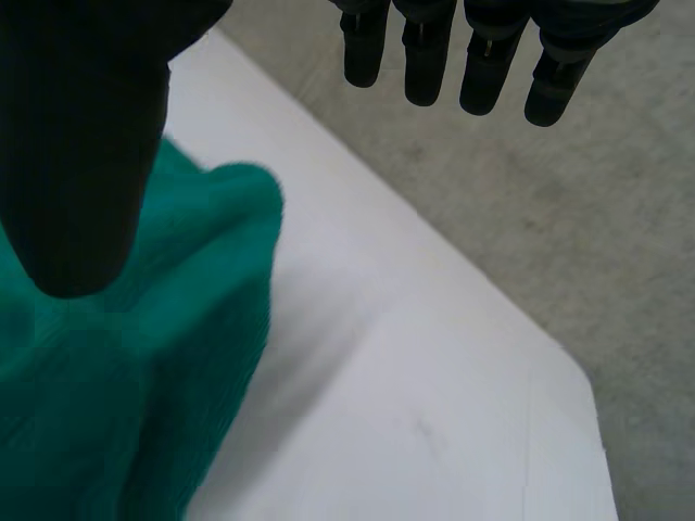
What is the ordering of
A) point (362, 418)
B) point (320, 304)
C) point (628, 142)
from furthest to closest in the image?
point (628, 142)
point (320, 304)
point (362, 418)

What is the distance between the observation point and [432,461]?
1.099ft

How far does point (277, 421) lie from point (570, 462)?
1.170 feet

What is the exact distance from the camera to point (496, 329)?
0.577 m

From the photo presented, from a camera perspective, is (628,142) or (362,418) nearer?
(362,418)

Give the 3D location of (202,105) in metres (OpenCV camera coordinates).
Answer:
(-0.168, -0.181, 0.509)

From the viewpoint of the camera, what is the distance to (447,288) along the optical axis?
0.573 meters

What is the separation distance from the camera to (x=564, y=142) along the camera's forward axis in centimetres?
58.7

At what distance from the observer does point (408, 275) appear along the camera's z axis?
0.529 m

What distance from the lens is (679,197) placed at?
555mm

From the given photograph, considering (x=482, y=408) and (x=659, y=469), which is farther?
(x=659, y=469)

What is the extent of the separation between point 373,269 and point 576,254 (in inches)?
13.50

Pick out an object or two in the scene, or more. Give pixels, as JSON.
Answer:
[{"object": "green towel", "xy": [130, 381]}]

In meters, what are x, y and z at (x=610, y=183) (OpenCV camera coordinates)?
(0.366, -0.100, 0.581)

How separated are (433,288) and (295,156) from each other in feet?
0.817

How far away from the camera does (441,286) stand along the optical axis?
56.6cm

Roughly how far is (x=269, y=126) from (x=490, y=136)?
317 millimetres

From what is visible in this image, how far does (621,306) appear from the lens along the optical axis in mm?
627
